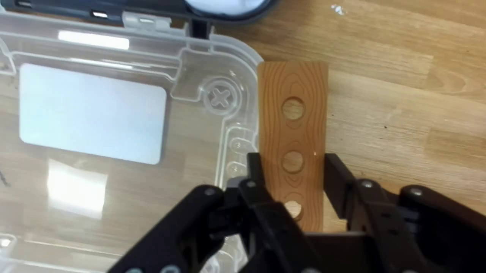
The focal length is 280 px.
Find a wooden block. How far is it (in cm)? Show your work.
Position in the image: (292, 80)
Opposite edges: (259, 146), (324, 146)
Span in the image = 324 − 259 = 65 px
True span ≈ 3.8 cm
Distance = focal length × true span ÷ span in the image = 280 × 3.8 ÷ 65 = 16.4 cm
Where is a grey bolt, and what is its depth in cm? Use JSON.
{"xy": [415, 190], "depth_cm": 11.8}
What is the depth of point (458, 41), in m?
0.212
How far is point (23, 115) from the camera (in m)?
0.238
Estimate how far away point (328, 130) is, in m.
0.228
